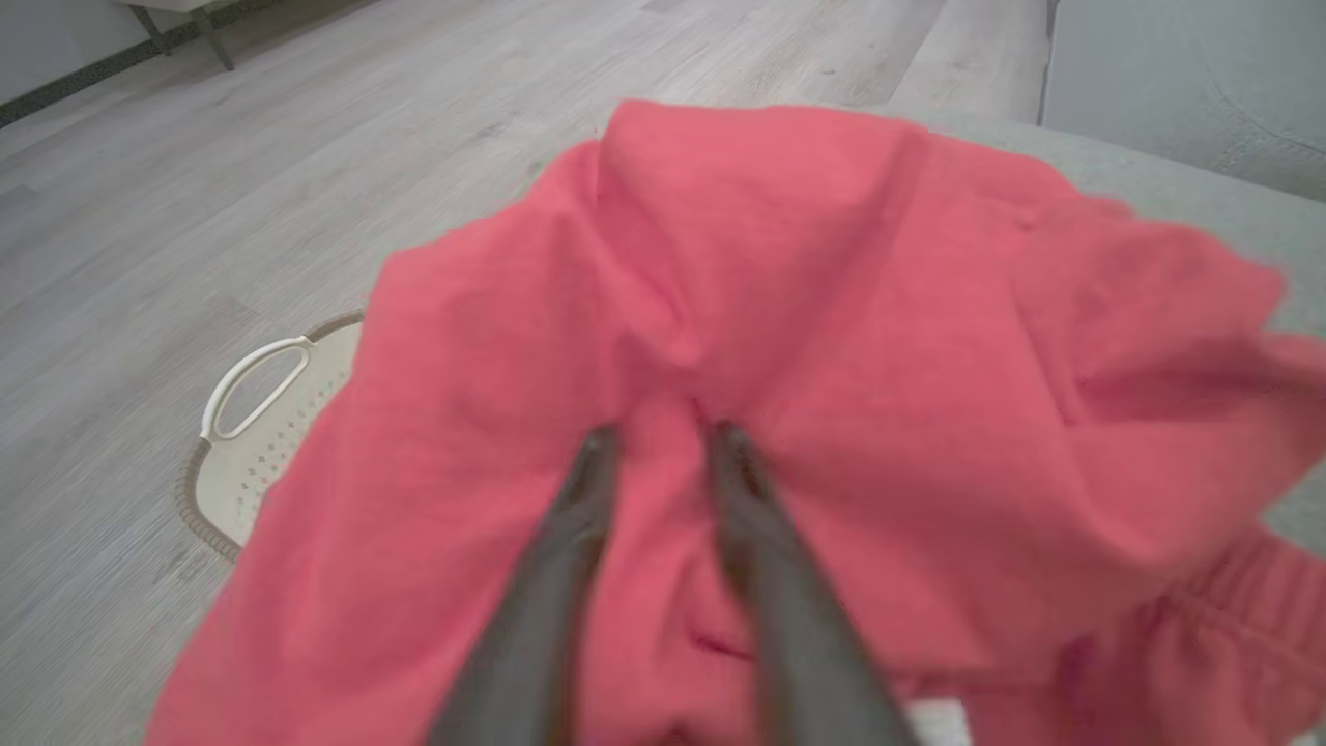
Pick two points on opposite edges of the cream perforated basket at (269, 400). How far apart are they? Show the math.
Physical span ≈ 19.6 cm
Edge pixels: (191, 529), (312, 331)
Apparent span = sqrt((312 - 191)^2 + (529 - 331)^2) = 232 px
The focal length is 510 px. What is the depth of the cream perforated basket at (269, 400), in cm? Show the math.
Depth = focal length * physical span / apparent span = 510 * 19.6 / 232 = 43.1 cm
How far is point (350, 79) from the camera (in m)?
1.146
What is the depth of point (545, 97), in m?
1.052
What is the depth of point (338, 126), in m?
1.011
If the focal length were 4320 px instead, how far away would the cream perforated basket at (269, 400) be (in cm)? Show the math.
Depth = focal length * physical span / apparent span = 4320 * 19.6 / 232 = 365.0 cm
